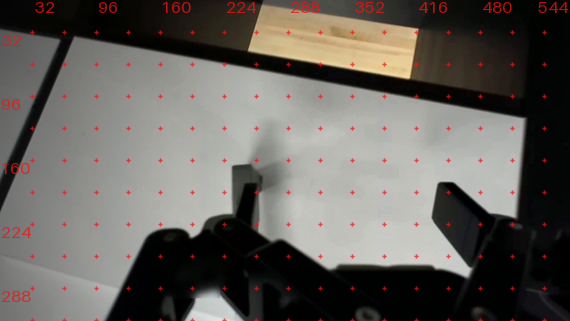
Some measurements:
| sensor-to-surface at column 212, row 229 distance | 0.114 m |
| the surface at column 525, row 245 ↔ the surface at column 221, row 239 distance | 0.099 m |
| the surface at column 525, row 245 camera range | 0.106 m |
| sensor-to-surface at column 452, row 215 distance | 0.144 m |
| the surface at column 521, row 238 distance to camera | 0.110 m |
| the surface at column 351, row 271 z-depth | 0.097 m |
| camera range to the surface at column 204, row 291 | 0.115 m |
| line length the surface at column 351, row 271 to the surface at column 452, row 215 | 0.072 m |
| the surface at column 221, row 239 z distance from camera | 0.108 m |
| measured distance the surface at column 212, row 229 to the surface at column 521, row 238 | 0.105 m |
